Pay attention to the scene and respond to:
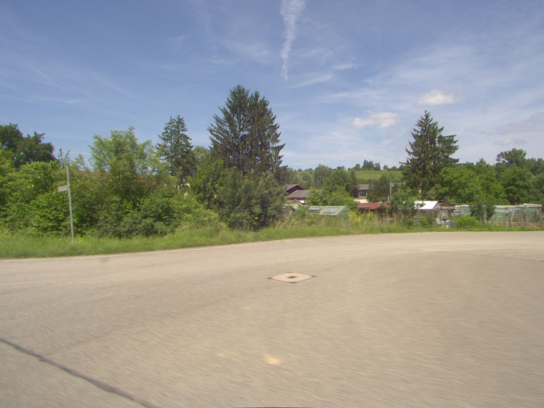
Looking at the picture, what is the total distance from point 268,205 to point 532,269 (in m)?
11.5

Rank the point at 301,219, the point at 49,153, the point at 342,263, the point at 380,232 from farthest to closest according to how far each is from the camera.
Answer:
1. the point at 49,153
2. the point at 380,232
3. the point at 301,219
4. the point at 342,263

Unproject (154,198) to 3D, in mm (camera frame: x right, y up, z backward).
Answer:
(-5743, 281, -16285)

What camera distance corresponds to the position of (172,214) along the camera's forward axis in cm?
1656

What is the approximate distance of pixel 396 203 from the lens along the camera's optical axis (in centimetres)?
2590

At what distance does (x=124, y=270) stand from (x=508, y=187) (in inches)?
3612

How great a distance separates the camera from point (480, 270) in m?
7.83

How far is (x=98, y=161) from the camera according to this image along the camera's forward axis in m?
16.1

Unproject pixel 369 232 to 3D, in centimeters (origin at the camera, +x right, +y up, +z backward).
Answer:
(569, -161, -1951)

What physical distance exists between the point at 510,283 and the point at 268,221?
12613 millimetres

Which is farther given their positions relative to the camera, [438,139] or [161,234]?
[438,139]

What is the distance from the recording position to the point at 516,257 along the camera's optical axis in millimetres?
9684

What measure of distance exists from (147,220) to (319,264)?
955 cm

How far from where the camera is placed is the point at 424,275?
733 centimetres

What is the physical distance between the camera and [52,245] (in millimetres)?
10906

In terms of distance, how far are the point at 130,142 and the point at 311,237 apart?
10.5 meters

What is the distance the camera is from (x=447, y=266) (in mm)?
8450

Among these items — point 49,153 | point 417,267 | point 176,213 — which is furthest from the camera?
point 49,153

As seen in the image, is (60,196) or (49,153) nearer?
(60,196)

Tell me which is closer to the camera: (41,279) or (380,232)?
(41,279)

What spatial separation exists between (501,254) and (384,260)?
13.4 feet

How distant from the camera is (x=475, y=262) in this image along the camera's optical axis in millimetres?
8890

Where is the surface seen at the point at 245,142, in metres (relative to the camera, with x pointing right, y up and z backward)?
(-4.81, 10.82, -61.70)
